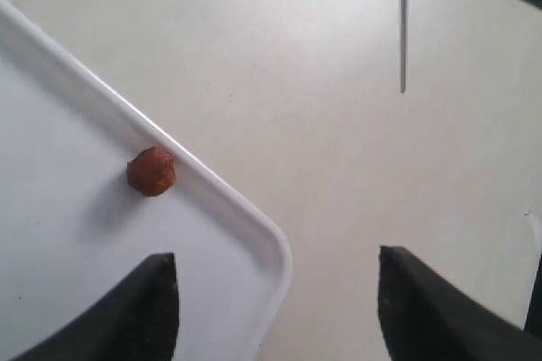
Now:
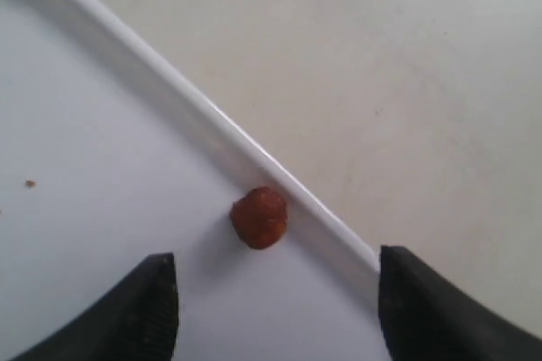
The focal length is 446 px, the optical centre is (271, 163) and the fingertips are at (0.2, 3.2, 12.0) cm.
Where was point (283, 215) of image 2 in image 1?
[172, 168]
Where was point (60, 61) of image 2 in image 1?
out of view
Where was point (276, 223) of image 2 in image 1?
[168, 174]
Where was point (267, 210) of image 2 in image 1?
[162, 161]
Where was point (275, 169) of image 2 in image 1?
[160, 135]
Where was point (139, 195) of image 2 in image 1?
[36, 161]
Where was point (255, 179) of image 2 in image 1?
[144, 143]
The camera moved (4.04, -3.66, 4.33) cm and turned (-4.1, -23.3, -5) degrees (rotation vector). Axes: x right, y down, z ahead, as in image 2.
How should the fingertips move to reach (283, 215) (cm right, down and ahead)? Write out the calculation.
In image 1: (172, 168)
Lens distortion: small
Corrected for the turn = (172, 168) rotated by (4.1, 23.3, 5) degrees = (357, 135)
Shift in y = 135 - 215 = -80 px
Pixels from centre = 135 - 163 = -28 px
Depth = (focal length * move down - pixels from centre * move ahead) / shift = (446 * (-3.66) - (-28) * 4.33) / (-80) = (-1632.36 - (-121.24)) / (-80) = -1511.12 / (-80) = 18.9 cm
Right of the camera = (x - centre x) * depth / focal length = (283 - 271) * 18.9 / 446 = 0.5 cm
Down from the camera = (y - centre y) * depth / focal length = (215 - 163) * 18.9 / 446 = 2.2 cm
Offset = (right, down, depth) - fingertips = (0.5, 2.2, 18.9) - (0.2, 3.2, 12.0) = (0.3, -1.0, 6.9) cm
Between the fingers? no
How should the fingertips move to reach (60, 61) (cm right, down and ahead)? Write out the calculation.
In image 1: out of view, so can't triangulate
Depth ~ 19.0 cm
Right of the camera = (x - centre x) * depth / focal length = (60 - 271) * 19.0 / 446 = -9.0 cm
Down from the camera = (y - centre y) * depth / focal length = (61 - 163) * 19.0 / 446 = -4.3 cm
Offset = (right, down, depth) - fingertips = (-9.0, -4.3, 19.0) - (0.2, 3.2, 12.0) = (-9.2, -7.5, 7.0) cm
Between the fingers? no
